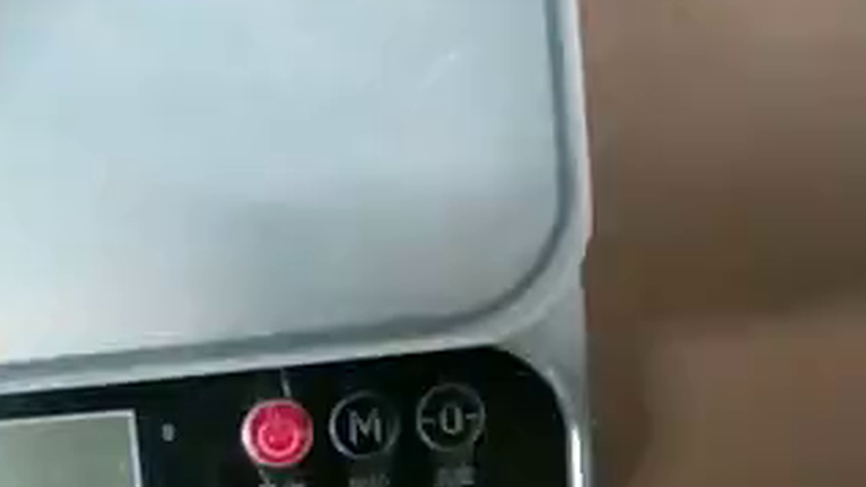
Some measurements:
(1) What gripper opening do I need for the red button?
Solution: approx. 11 millimeters
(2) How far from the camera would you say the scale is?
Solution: approx. 155 millimeters
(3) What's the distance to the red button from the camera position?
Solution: approx. 177 millimeters
